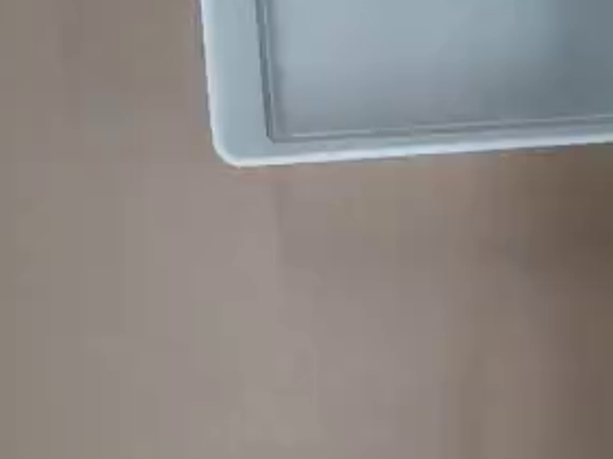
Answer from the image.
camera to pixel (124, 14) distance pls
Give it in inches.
23.4 inches

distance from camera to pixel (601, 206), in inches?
22.0 inches

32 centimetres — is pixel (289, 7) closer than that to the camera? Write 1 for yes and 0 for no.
0

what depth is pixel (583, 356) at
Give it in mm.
573 millimetres

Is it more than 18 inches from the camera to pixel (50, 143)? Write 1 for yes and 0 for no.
1

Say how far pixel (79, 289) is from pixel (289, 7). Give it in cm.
24.6 centimetres

